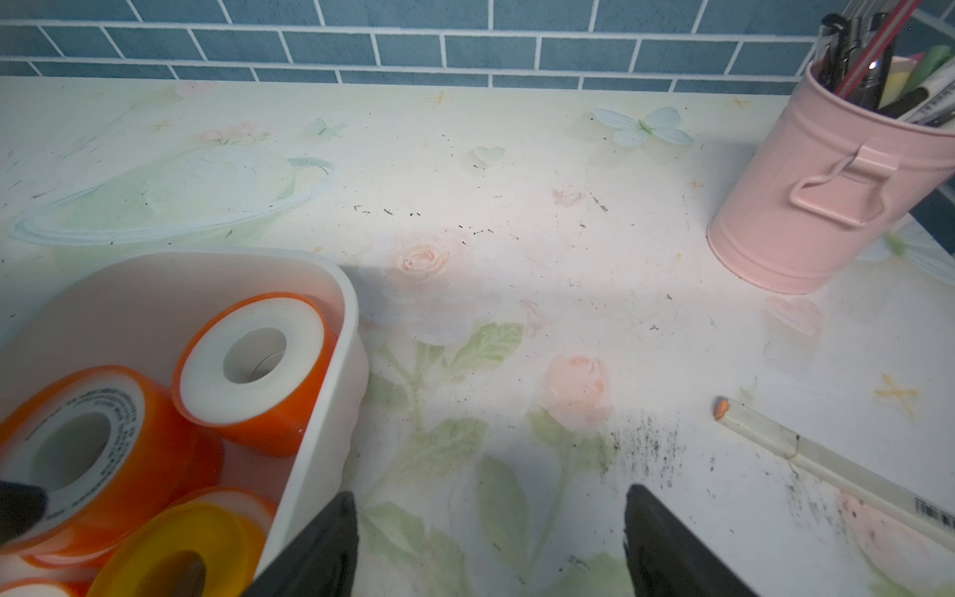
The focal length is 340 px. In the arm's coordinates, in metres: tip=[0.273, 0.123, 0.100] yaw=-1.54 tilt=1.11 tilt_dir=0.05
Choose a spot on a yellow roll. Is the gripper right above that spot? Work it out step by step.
Yellow roll: pixel (154, 564)
Where the gripper would land: (490, 538)
Gap right in the image ≈ -0.127 m
Gap up in the image ≈ -0.013 m
Image right, in the arm's axes = (cos(yaw), sin(yaw)) = (cos(-1.54), sin(-1.54)) = (0.031, -1.000)
Image up, in the arm's axes = (-sin(yaw), cos(yaw)) = (1.000, 0.031)
Move = gap right × image right + gap up × image up = -0.127 × (0.031, -1.000) + (-0.013) × (1.000, 0.031) = (-0.017, 0.127) m
Goal = tip + move = (0.273, 0.123) + (-0.017, 0.127) = (0.256, 0.250) m
Distance to move = √((-0.017)² + 0.127²) = 0.128 m
Lined up (within 0.02 m)? 0.128 ≥ 0.02, so no
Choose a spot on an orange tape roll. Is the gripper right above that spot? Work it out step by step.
Orange tape roll: pixel (253, 363)
Where the gripper would land: (490, 538)
Gap right in the image ≈ -0.130 m
Gap up in the image ≈ 0.072 m
Image right, in the arm's axes = (cos(yaw), sin(yaw)) = (cos(-1.54), sin(-1.54)) = (0.031, -1.000)
Image up, in the arm's axes = (-sin(yaw), cos(yaw)) = (1.000, 0.031)
Move = gap right × image right + gap up × image up = -0.130 × (0.031, -1.000) + 0.072 × (1.000, 0.031) = (0.068, 0.132) m
Goal = tip + move = (0.273, 0.123) + (0.068, 0.132) = (0.341, 0.255) m
Distance to move = √(0.068² + 0.132²) = 0.148 m
Lined up (within 0.02 m)? 0.148 ≥ 0.02, so no
